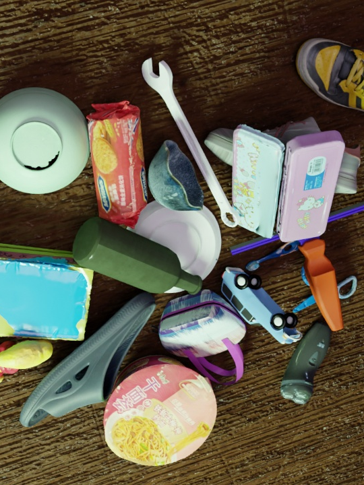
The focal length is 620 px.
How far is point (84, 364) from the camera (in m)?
0.888
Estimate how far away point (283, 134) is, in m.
0.862
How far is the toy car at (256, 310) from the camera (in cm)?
94.7
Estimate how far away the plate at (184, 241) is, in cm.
95.5
